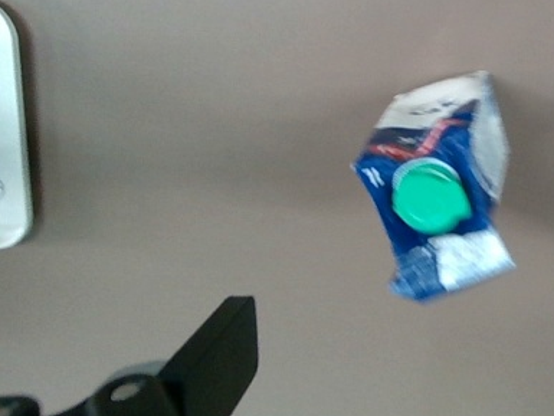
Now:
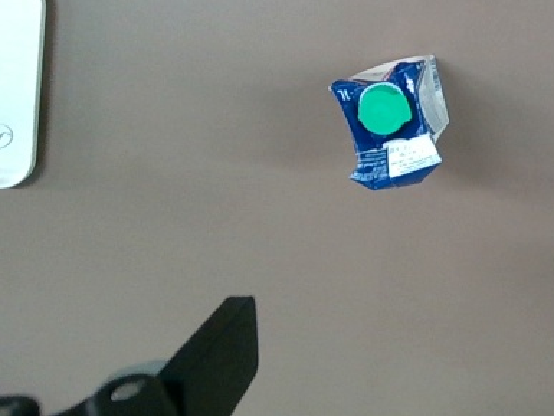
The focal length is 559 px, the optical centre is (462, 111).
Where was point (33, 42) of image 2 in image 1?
[9, 80]
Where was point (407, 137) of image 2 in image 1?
[462, 232]
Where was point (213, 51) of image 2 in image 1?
[217, 79]
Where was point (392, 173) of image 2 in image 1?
[444, 279]
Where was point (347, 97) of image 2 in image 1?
[378, 180]
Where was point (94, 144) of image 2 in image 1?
[94, 193]
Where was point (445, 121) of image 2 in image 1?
[504, 154]
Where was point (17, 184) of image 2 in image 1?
[16, 243]
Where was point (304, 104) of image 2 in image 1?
[329, 137]
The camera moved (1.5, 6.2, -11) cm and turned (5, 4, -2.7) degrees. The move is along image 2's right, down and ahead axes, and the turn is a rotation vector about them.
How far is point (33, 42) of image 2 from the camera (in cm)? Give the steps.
Match in image 1: (9, 80)
Lens distortion: too large to triangulate
Depth by eye ≈ 53.8 cm
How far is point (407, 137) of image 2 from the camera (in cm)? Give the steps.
Match in image 1: (462, 232)
Lens distortion: small
With the camera's turn undone = (462, 232) rotated by (-5, -4, 2.7) degrees = (415, 284)
Parallax in y = 284 − 137 = 147 px
Pixels from centre = 284 − 111 = 173 px
Depth = (focal length × move down − pixels from centre × move ahead) / parallax = (559 × 6.2 − 173 × (-11)) / 147 = (3465.8 − (-1903)) / 147 = 5368.8 / 147 = 36.5 cm
